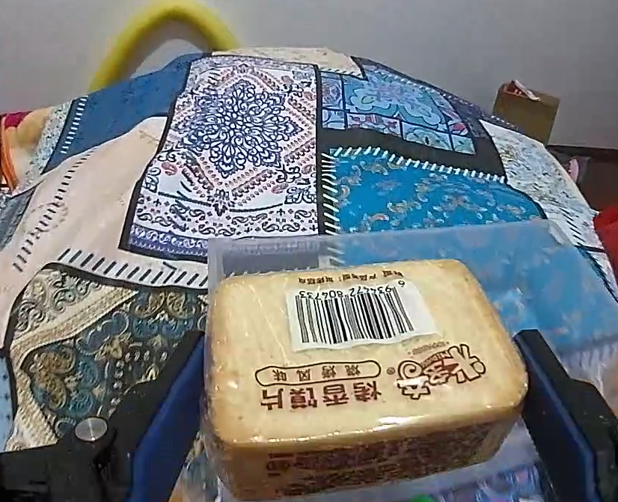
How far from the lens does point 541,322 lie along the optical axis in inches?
13.32

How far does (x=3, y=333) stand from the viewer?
0.282m

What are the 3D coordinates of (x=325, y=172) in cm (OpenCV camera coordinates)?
(1.6, -7.6, 44.2)

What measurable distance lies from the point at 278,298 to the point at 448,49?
4.881 feet

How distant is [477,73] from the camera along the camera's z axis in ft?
4.719

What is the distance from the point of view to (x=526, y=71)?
57.25 inches

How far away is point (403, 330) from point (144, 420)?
63 mm

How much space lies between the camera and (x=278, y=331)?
0.109 m

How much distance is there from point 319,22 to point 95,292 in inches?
46.00

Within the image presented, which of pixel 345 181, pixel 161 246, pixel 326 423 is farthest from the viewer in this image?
pixel 345 181

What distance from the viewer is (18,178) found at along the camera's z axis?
0.590 metres

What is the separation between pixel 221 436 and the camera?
0.088m

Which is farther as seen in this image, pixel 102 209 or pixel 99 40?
pixel 99 40

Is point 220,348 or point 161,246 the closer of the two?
point 220,348

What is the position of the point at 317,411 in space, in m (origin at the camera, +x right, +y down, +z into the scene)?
(0.001, 0.034, 0.092)

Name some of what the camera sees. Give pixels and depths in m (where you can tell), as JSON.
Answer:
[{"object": "clear container", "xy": [244, 256]}, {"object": "boxed snack", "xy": [363, 369], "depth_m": 0.100}, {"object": "bed", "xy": [244, 150], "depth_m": 0.456}, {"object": "clear bin", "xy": [551, 248]}]

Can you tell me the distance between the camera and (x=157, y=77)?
572mm

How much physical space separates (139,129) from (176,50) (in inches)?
34.98
